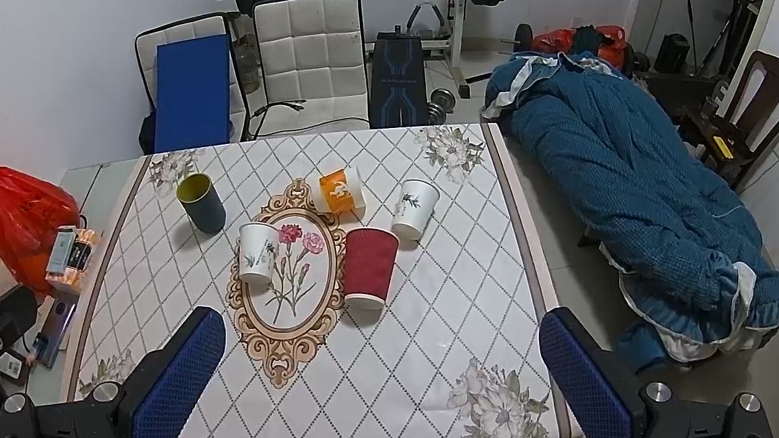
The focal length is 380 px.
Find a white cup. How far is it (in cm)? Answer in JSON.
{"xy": [416, 201], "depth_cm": 65.3}
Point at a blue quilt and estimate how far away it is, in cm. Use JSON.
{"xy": [680, 237], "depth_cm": 95.5}
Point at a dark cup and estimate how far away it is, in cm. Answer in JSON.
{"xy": [194, 192], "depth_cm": 65.1}
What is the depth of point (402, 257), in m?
0.65
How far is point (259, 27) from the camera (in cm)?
125.3
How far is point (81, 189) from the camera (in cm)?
78.9
